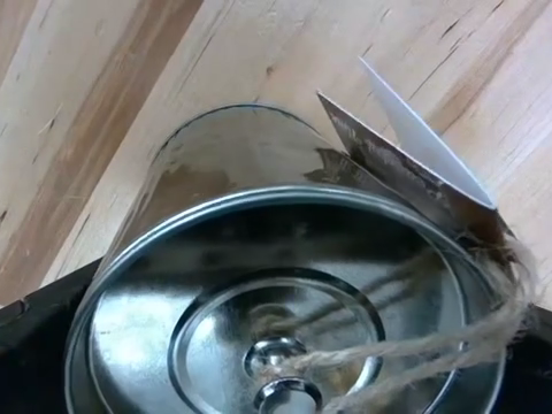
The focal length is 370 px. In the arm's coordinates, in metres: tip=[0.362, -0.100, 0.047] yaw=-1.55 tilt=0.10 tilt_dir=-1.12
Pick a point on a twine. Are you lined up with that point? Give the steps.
Twine: pixel (428, 338)
Going straight down, the gripper lands at: (257, 276)
Offset right in the picture ≈ 0.024 m
Offset up in the picture ≈ 0.008 m (measured parallel to the ground, though from here the point appears below the landing spot)
Picture right, in the arm's axes = (cos(yaw), sin(yaw)) = (cos(-1.55), sin(-1.55)) = (0.021, -1.000)
Picture up, in the arm's axes = (-sin(yaw), cos(yaw)) = (1.000, 0.021)
Move = offset right × picture right + offset up × picture up = 0.024 × (0.021, -1.000) + 0.008 × (1.000, 0.021) = (0.009, -0.024) m
New position = tip + move = (0.362, -0.100) + (0.009, -0.024) = (0.371, -0.124) m
Distance to move = √(0.009² + (-0.024)²) = 0.026 m
Lined up (within 0.02 m)? 0.026 ≥ 0.02, so no
